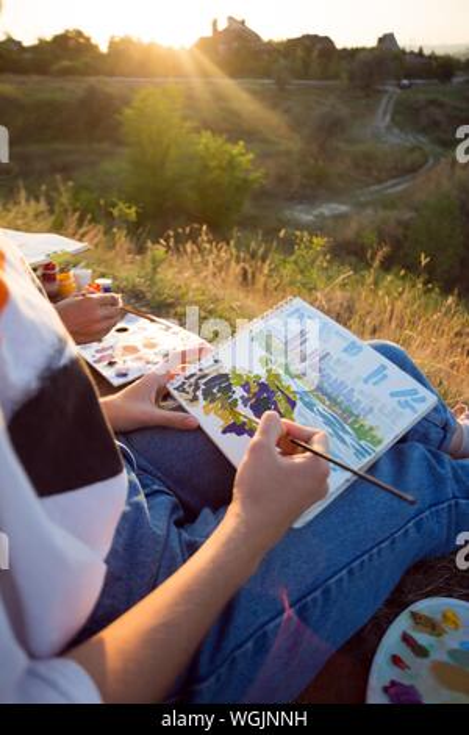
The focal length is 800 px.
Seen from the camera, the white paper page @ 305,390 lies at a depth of 95.4 centimeters.
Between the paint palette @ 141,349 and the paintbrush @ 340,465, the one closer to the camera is the paintbrush.
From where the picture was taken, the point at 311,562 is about 75.5 centimeters away.
